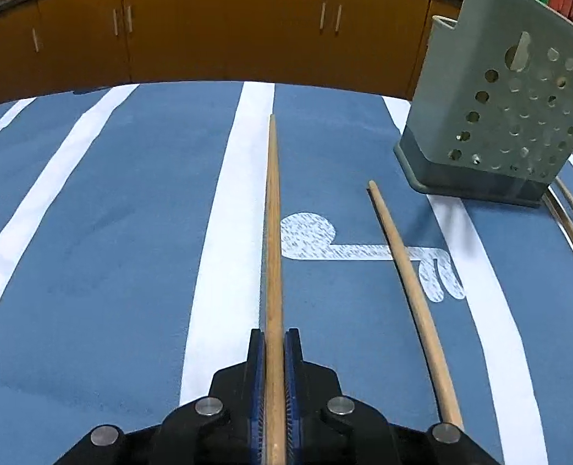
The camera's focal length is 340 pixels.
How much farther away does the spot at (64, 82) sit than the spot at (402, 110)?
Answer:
about 79.8 cm
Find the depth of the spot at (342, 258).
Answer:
about 16.2 cm
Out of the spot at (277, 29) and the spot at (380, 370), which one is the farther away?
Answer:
the spot at (277, 29)
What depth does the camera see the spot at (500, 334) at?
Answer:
about 13.9 cm
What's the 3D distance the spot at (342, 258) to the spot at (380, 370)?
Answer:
about 5.8 cm
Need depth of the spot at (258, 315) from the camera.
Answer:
about 13.7 cm
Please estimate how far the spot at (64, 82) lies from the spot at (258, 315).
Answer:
about 147.3 cm
